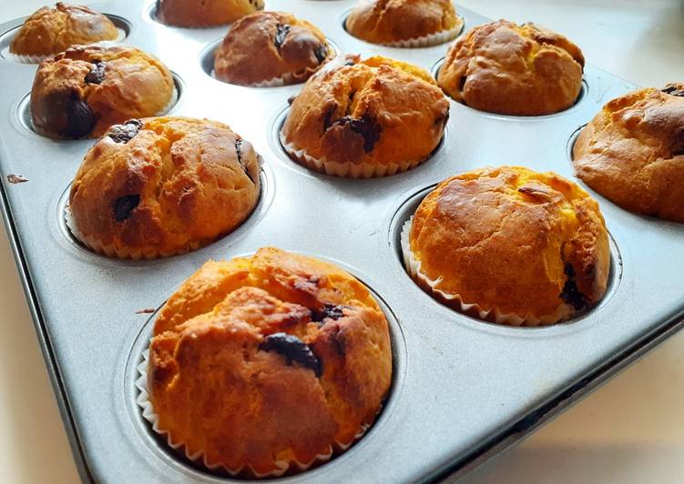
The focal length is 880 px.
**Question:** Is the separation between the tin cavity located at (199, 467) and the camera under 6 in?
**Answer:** No.

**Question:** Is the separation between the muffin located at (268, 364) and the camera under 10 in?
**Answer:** Yes.

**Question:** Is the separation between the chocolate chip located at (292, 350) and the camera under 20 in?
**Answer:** Yes.

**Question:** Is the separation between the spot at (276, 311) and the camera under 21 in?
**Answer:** Yes.

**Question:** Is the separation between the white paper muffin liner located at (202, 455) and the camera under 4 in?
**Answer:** No.

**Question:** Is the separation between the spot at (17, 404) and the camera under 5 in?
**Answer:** No.

